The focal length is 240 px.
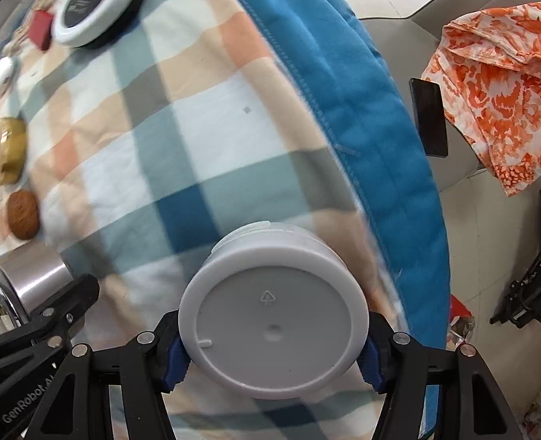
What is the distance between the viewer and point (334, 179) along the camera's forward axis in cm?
10.4

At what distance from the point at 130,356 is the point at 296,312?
60 mm

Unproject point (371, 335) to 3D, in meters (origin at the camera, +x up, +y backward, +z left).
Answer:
(-0.044, -0.081, -0.039)

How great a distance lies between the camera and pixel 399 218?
10.9 centimetres

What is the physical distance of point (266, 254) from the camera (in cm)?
7.6

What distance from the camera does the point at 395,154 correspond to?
0.342 ft

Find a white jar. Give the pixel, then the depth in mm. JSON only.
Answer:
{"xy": [272, 321], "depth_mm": 80}

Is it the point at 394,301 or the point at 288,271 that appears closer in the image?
the point at 288,271

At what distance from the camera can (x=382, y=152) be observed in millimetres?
103

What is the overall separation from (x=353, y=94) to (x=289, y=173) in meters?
0.050

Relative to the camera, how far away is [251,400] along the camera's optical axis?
12.8 cm

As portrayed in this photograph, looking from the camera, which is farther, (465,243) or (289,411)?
(465,243)

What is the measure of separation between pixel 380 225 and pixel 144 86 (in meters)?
0.143

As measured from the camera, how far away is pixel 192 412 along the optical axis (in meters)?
0.135

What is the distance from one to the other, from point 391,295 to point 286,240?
0.247 ft

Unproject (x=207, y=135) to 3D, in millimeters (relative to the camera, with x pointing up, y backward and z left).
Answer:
(39, -107, 29)

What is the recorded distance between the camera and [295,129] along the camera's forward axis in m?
0.101
